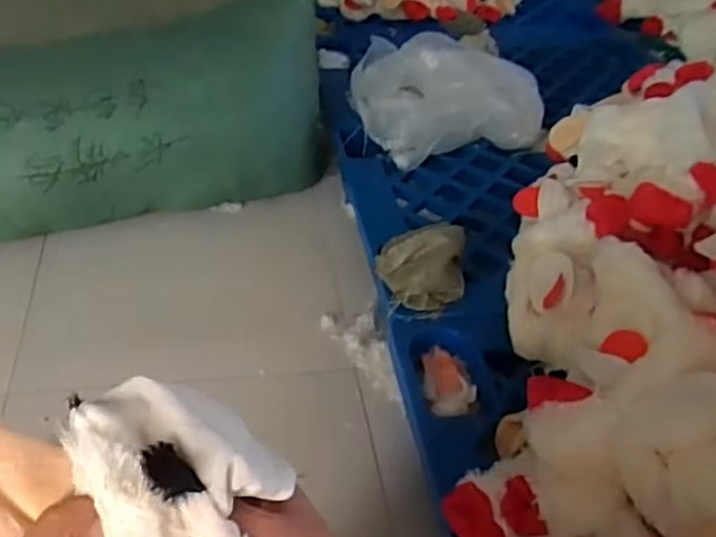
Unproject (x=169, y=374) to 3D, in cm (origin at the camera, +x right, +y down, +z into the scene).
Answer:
(-33.3, 18.7, 129.4)

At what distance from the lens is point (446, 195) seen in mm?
1581

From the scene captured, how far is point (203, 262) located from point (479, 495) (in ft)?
2.690

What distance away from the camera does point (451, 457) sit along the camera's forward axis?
1040 mm

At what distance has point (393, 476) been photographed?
3.819 feet

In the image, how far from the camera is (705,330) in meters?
0.996

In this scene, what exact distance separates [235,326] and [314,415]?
259 millimetres

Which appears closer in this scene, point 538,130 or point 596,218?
point 596,218

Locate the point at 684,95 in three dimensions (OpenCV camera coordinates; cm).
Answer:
(55.0, -29.2, 126.8)

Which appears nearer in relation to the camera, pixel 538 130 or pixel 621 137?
pixel 621 137

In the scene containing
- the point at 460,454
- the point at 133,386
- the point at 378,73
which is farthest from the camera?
the point at 378,73

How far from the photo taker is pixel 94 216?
1.525 metres

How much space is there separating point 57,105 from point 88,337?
1.489 ft

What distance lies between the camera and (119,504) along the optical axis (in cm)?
37.5

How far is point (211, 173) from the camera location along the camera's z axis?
1.533 metres

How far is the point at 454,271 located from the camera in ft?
4.248

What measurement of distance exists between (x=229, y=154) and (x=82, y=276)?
0.384m

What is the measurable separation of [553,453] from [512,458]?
0.143 metres

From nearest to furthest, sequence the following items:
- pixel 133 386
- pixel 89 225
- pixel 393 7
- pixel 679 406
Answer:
pixel 133 386 → pixel 679 406 → pixel 89 225 → pixel 393 7

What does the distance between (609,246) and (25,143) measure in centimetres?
105.7

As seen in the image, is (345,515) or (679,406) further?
(345,515)

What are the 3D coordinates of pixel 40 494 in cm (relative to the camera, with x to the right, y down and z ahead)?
(-16.9, 12.1, 38.9)

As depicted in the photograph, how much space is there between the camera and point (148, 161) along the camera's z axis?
147.1 cm
